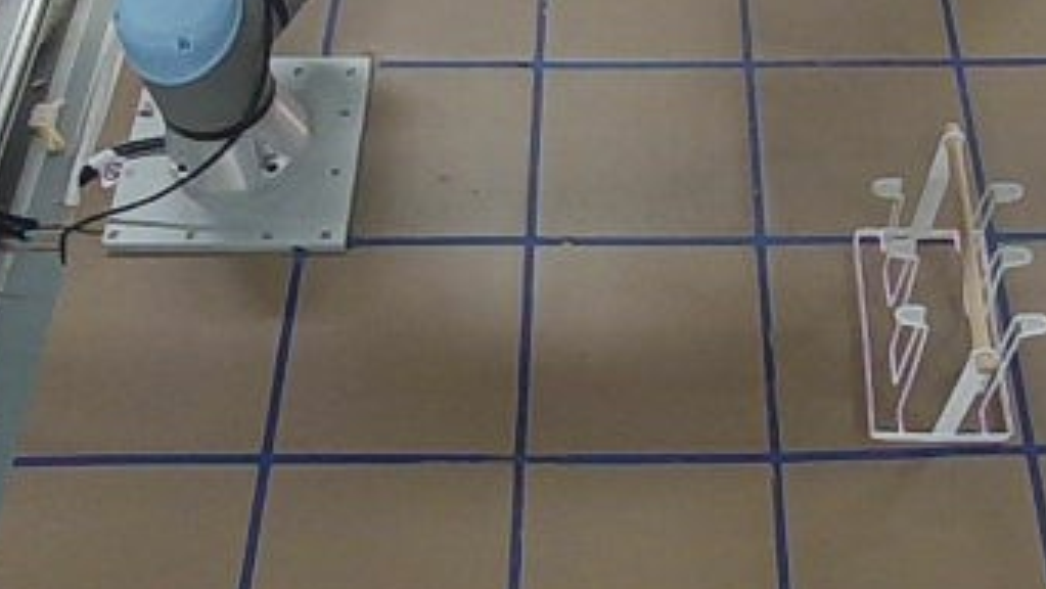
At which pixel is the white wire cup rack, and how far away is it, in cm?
(940, 342), 111.3 cm
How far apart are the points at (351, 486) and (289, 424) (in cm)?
9.1
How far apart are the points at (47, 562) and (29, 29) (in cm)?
155.0
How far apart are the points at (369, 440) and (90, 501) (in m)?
0.256
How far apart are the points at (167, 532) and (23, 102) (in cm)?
145.3
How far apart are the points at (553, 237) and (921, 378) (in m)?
0.399
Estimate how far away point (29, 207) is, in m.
2.157
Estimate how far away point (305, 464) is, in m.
1.059
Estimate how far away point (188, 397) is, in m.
1.091
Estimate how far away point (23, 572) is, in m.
1.010
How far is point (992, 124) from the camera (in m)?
1.251
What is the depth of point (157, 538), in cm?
102.8
